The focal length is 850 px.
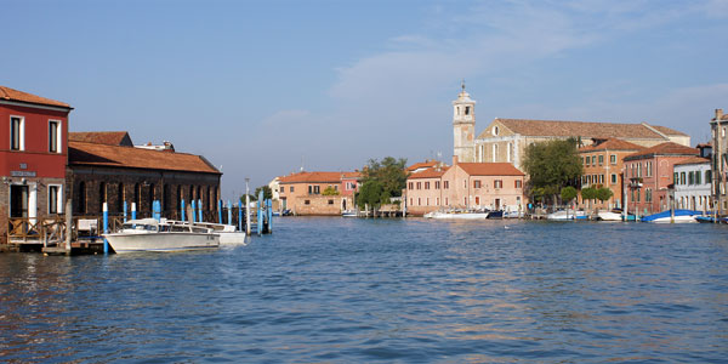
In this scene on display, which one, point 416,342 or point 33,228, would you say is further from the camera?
point 33,228

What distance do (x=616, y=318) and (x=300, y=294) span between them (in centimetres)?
834

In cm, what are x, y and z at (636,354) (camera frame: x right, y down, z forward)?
(451, 286, 1403)

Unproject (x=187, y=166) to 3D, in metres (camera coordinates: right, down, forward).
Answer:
(-9.59, -0.82, 46.06)

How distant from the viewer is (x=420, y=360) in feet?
45.0

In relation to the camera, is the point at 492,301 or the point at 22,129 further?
the point at 22,129

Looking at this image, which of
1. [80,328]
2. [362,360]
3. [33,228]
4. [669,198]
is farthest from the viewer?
[669,198]

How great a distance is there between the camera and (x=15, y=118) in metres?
33.1

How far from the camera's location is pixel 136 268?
27.7 m

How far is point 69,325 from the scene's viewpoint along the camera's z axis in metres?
16.8

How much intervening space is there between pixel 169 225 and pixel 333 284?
13.1m

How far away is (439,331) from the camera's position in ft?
53.6

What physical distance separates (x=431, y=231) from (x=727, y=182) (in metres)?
24.3

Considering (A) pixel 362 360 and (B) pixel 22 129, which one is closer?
(A) pixel 362 360

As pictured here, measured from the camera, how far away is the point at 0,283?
23203mm

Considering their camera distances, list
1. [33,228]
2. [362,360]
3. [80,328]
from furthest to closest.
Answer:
[33,228] → [80,328] → [362,360]

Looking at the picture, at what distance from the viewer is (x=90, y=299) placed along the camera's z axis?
67.5 feet

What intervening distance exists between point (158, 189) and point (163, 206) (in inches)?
41.4

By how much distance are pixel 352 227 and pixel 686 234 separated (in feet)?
105

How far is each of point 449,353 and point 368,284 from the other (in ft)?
34.2

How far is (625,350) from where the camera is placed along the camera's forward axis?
47.4 feet

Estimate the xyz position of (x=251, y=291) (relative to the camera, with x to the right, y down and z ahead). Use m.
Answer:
(-3.03, 2.96, 22.91)

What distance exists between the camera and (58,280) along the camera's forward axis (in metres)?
24.1
